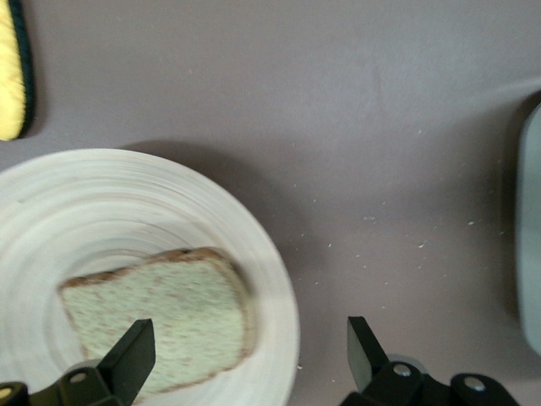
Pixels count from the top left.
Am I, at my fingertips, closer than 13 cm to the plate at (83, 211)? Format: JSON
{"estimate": false}
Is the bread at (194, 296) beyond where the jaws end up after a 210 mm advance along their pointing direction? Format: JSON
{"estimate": false}
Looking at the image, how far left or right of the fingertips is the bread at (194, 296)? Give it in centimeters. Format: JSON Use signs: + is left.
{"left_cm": 4.8}
